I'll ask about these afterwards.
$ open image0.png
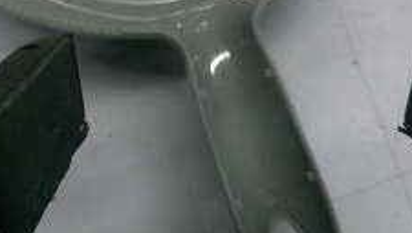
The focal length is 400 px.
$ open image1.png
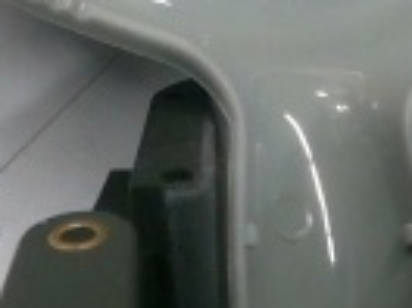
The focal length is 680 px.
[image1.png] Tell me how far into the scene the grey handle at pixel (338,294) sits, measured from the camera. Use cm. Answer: about 8.2 centimetres
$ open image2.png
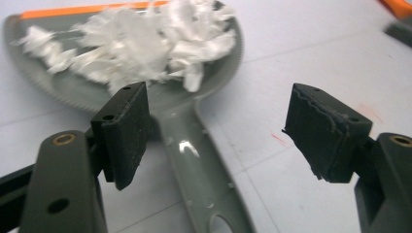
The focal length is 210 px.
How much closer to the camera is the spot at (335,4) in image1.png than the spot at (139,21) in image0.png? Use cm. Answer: 3.5 centimetres
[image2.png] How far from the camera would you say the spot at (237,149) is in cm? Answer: about 16.2 centimetres
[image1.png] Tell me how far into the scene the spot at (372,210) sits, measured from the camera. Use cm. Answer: about 8.8 centimetres
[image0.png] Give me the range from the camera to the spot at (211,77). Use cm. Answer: about 13.9 centimetres
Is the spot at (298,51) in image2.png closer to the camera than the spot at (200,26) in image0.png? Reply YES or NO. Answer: NO
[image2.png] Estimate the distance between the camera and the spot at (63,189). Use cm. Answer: about 5.4 centimetres
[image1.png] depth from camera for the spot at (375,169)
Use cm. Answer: about 9.0 centimetres
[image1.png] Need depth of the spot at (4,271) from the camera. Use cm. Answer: about 11.7 centimetres
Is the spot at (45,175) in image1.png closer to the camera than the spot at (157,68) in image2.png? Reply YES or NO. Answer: YES
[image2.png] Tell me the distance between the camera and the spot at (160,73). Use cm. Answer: about 17.6 centimetres
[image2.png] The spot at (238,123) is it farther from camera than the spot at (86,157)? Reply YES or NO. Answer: YES
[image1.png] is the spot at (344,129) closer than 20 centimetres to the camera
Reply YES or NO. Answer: YES
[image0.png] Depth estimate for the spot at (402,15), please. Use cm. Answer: about 16.9 centimetres
